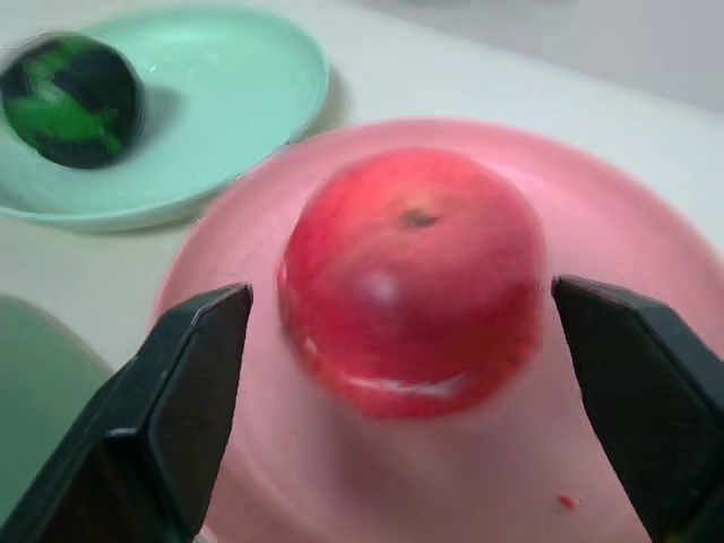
(1) At what distance from the camera does the glossy pink-red apple near [413, 277] appear (cm)?
Solution: 10.3
(2) Of the point at [238, 306] and the point at [401, 466], which is a longer way from the camera?
Solution: point at [401, 466]
(3) If I drew a straight line from the point at [238, 306] to the glossy pink-red apple near [413, 277], how long would it be (cm)?
Solution: 4.0
(4) Find the depth of the point at [610, 310]. (in cm)
Solution: 7.9
(5) Can you tell me whether the point at [158, 354] or the point at [120, 213] is closer to the camera?
Solution: point at [158, 354]
(6) What's the distance from my viewpoint to the point at [321, 502] (cm)?
Solution: 12.7
(7) How far does the point at [251, 243] lie from the point of view of this shot (cm)?
Solution: 18.3
